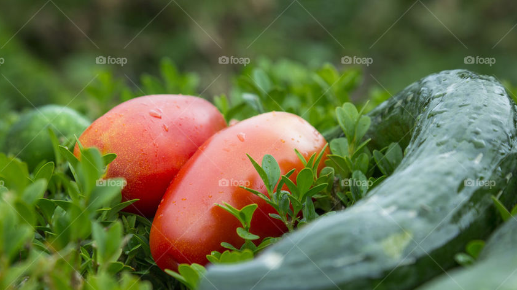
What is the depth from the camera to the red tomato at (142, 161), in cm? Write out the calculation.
Opposite edges: (213, 104), (125, 210)
Physical size across the line of sight ≈ 5.8 cm
Apparent size = sqrt((213 - 125)^2 + (210 - 104)^2) = 138 px
Focal length ≈ 1600 px
Depth = focal length * physical size / apparent size = 1600 * 5.8 / 138 = 67.2 cm
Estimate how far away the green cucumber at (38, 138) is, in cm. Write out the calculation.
Opposite edges: (78, 112), (30, 171)
Physical size across the line of sight ≈ 3.5 cm
Apparent size = sqrt((78 - 30)^2 + (171 - 112)^2) = 76 px
Depth = focal length * physical size / apparent size = 1600 * 3.5 / 76 = 73.7 cm
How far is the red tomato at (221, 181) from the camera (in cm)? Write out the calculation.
Opposite edges: (156, 211), (325, 146)
Physical size across the line of sight ≈ 7.3 cm
Apparent size = sqrt((325 - 156)^2 + (211 - 146)^2) = 181 px
Depth = focal length * physical size / apparent size = 1600 * 7.3 / 181 = 64.5 cm
